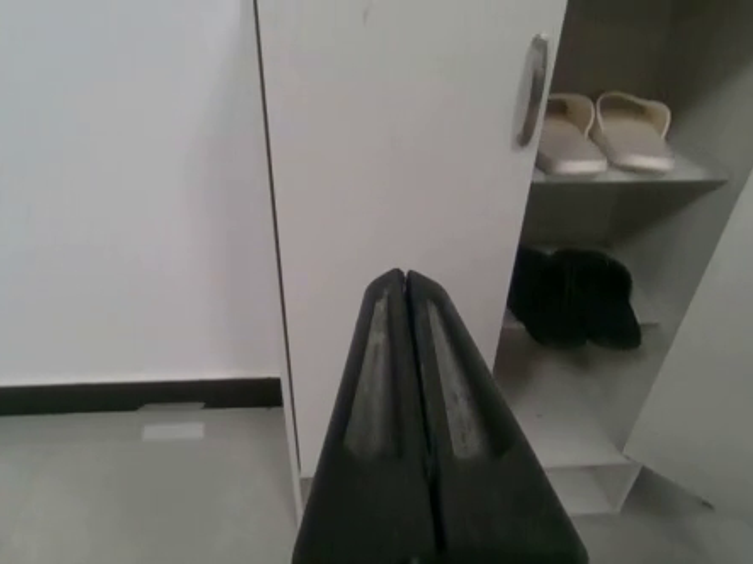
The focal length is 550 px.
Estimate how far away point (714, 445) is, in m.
0.72
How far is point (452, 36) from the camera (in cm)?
46.7
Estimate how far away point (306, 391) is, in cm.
72.2
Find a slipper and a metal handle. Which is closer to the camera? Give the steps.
Slipper: pixel (631, 124), depth ≈ 64.4 cm
Metal handle: pixel (537, 39), depth ≈ 47.1 cm
Compare the depths: 47.1 < 64.4
Closer: metal handle
